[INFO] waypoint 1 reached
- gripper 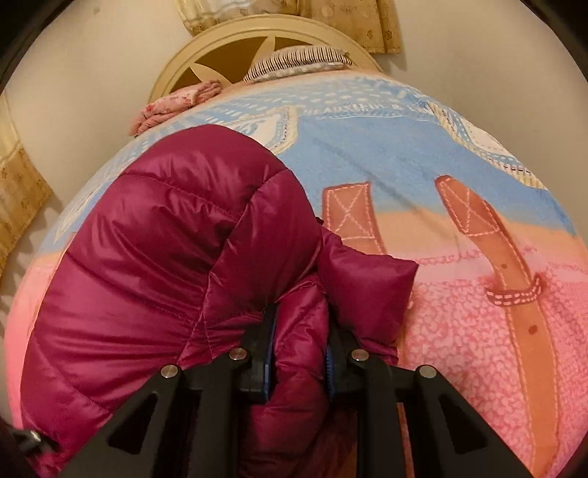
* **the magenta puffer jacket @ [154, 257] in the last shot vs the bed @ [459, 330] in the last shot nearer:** magenta puffer jacket
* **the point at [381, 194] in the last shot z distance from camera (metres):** 0.189
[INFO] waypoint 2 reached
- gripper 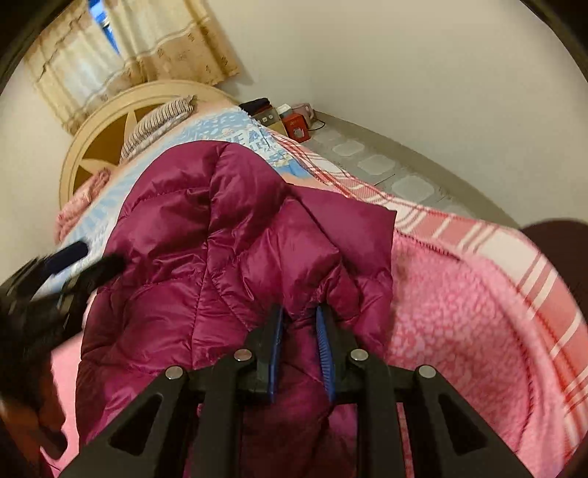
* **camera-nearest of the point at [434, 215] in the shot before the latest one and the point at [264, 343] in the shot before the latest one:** point at [264, 343] in the shot before the latest one
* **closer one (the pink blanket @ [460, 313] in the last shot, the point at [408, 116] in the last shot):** pink blanket @ [460, 313] in the last shot
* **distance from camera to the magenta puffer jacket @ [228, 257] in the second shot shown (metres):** 0.123
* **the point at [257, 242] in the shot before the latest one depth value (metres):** 0.089
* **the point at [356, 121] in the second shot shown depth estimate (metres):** 1.304
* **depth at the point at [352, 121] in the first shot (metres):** 0.319
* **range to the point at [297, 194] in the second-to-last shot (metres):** 0.104
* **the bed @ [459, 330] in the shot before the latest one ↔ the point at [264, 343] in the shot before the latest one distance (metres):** 0.109
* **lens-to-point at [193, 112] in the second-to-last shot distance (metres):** 0.826
